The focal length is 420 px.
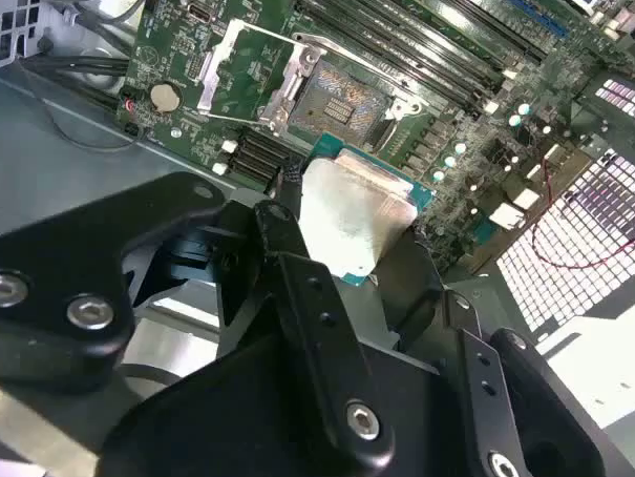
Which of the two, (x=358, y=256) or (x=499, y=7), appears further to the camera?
(x=499, y=7)

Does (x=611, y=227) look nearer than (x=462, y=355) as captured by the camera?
No

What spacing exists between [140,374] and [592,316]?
1.112ft

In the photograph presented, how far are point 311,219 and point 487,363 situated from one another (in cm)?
7.8

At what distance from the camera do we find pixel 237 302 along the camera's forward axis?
0.332 ft

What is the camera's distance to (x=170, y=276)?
0.104m

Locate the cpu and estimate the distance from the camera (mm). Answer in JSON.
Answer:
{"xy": [355, 214], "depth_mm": 148}

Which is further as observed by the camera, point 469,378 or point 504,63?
point 504,63

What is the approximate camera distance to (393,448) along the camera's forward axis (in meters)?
0.061

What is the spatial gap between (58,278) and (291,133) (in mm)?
263

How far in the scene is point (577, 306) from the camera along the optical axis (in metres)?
0.248

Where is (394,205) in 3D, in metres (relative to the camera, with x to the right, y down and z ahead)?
(0.027, -0.012, 0.147)

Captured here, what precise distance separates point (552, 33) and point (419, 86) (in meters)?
0.089

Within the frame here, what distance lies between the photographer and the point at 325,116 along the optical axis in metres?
0.300

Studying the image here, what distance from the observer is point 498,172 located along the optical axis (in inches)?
12.80

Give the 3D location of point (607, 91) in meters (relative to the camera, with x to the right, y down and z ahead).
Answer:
(0.188, -0.095, 0.266)

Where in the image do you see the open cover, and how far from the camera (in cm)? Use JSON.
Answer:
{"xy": [211, 79], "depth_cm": 24.6}

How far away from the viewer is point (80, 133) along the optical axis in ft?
0.946

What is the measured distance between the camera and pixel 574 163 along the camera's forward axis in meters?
0.293
